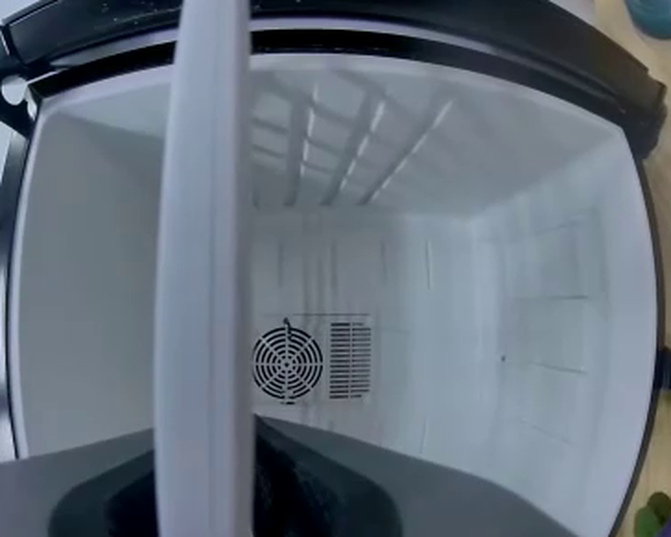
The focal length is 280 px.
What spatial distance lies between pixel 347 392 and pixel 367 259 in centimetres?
16.2

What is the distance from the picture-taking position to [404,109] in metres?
0.17

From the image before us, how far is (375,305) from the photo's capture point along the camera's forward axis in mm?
349

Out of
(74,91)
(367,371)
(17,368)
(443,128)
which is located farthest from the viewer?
(367,371)

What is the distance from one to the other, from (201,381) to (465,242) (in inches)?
15.66

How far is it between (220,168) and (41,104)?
15.8cm

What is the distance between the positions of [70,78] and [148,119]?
0.06 meters

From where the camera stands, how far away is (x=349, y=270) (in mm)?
345

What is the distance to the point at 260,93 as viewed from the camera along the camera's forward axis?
0.14 metres

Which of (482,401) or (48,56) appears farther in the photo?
(482,401)

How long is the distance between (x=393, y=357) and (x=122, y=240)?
0.32 meters

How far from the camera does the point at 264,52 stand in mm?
123

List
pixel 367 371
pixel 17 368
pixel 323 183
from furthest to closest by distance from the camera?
pixel 367 371, pixel 323 183, pixel 17 368

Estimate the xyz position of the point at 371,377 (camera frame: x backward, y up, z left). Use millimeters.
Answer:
(-338, -131, -48)

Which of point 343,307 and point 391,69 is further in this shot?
point 343,307

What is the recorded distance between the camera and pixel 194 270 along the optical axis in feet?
0.20

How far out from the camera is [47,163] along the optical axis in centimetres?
9.7

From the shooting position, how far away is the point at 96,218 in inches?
5.50

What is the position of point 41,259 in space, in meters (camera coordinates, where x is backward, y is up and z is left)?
(-0.096, 0.008, 0.156)

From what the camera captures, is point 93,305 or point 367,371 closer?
point 93,305

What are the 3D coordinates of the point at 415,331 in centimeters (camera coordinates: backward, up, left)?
(-35.9, -7.6, -10.2)

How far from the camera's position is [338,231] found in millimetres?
346

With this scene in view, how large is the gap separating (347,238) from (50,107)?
0.31 m
